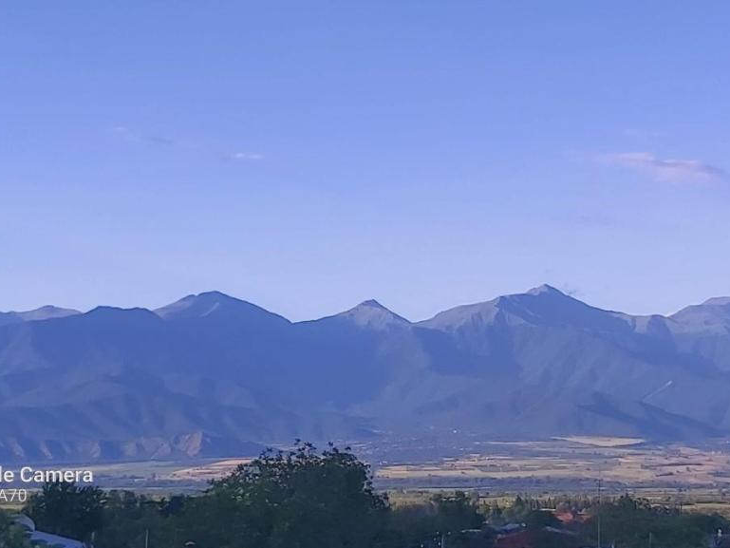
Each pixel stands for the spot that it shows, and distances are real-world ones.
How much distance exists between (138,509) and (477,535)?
14262mm

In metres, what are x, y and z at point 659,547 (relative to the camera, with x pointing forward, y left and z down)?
(59.10, -11.31, 10.51)

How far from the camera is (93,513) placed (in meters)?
53.8

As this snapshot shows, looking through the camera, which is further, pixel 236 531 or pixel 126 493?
pixel 126 493

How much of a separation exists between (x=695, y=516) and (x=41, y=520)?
34.1m

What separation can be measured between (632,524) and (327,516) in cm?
2943

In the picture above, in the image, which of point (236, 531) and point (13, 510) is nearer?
point (236, 531)

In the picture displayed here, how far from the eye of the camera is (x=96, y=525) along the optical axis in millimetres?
53289

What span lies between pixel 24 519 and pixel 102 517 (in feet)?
30.0

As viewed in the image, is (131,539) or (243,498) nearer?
(243,498)

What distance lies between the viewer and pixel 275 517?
36782 millimetres

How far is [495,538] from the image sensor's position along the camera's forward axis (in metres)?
62.9

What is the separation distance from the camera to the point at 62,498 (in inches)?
2105

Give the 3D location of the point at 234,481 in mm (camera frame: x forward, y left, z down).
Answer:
(42725, 3567, 5686)

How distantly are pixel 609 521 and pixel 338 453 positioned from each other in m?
23.4

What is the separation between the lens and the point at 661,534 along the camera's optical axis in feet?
206

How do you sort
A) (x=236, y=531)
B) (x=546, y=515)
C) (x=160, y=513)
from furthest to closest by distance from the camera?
(x=546, y=515) > (x=160, y=513) > (x=236, y=531)

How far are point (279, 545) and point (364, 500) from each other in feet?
37.6

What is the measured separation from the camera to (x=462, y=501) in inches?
2822

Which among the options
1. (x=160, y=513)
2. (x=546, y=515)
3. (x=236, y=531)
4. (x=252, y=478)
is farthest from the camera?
(x=546, y=515)

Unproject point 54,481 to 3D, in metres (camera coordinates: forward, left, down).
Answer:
(57.33, 11.37, 7.59)

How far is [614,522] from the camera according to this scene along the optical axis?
6809 centimetres

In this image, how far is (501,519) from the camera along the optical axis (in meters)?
76.2
